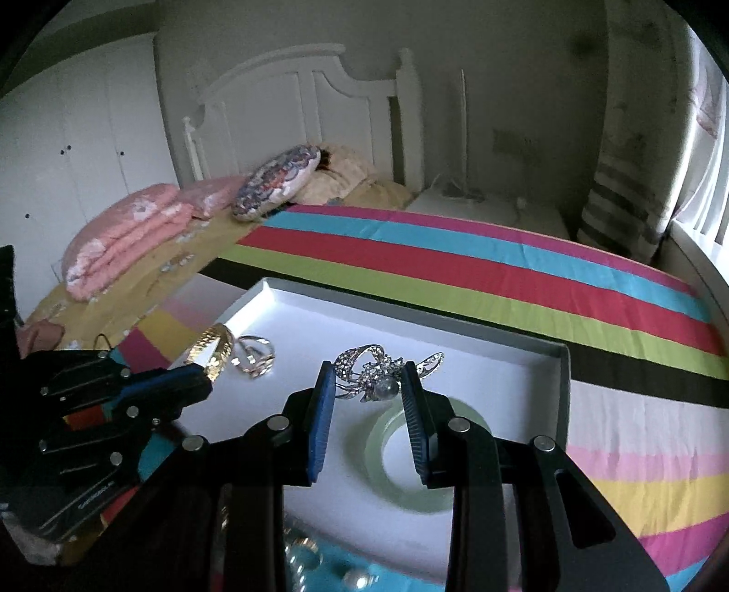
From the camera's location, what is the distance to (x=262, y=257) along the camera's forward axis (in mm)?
398

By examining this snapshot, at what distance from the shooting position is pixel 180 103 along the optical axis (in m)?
1.323

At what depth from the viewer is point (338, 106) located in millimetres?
976

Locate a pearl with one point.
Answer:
(381, 370)

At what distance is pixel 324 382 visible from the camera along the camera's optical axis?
0.101m

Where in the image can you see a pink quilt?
(122,237)

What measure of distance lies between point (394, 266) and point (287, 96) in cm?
118.6

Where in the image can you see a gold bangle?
(217,350)

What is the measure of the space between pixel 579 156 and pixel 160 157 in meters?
2.641

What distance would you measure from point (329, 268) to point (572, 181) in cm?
93.9

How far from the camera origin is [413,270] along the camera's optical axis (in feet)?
1.072

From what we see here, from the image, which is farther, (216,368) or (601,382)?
(601,382)

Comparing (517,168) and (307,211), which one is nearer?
(307,211)

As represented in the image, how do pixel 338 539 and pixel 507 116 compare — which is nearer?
pixel 338 539

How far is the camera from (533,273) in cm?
30.0

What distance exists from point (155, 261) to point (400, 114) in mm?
1091

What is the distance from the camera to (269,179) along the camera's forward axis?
0.839m

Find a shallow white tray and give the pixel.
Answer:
[494,347]

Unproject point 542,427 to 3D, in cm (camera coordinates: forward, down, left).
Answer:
(15.2, 9.0, -12.3)

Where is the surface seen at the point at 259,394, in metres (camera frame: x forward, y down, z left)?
(0.209, 0.080, 0.085)

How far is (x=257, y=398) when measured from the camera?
20.7cm

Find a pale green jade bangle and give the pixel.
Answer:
(393, 462)
